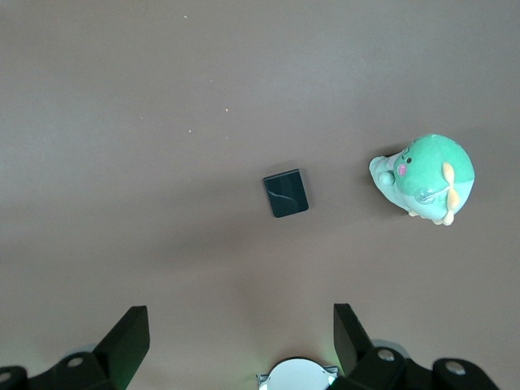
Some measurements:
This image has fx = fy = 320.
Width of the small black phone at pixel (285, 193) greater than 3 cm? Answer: Yes.
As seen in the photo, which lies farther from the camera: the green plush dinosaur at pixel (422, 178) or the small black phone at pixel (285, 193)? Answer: small black phone
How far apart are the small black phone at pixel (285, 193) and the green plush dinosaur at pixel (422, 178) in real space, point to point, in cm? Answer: 25.5
